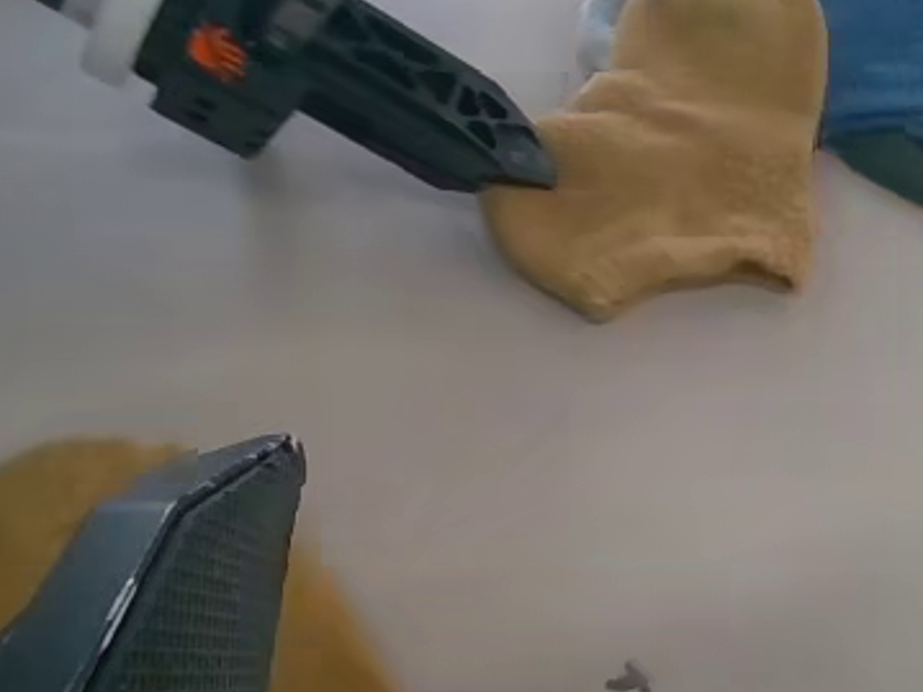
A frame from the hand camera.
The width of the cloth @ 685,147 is 8.0 cm.
